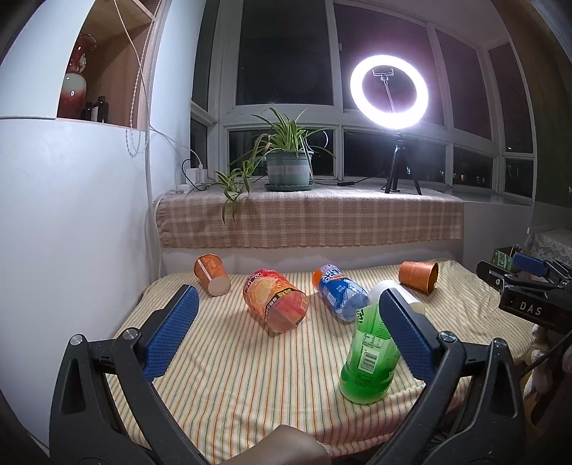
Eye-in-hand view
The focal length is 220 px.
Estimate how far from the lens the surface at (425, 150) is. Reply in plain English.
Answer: That's 126.5 cm.
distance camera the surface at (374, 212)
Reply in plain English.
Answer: The camera is 53.7 cm from the surface at (374, 212).
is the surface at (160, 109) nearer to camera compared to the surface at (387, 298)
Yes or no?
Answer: no
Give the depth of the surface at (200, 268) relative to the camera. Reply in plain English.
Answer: Its depth is about 44.8 cm.
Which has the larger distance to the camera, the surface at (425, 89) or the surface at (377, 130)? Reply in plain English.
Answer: The surface at (377, 130) is deeper.
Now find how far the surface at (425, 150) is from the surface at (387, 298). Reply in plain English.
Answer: I'd say 160.2 cm.
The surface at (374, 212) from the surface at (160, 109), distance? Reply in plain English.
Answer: 67.6 cm or so.
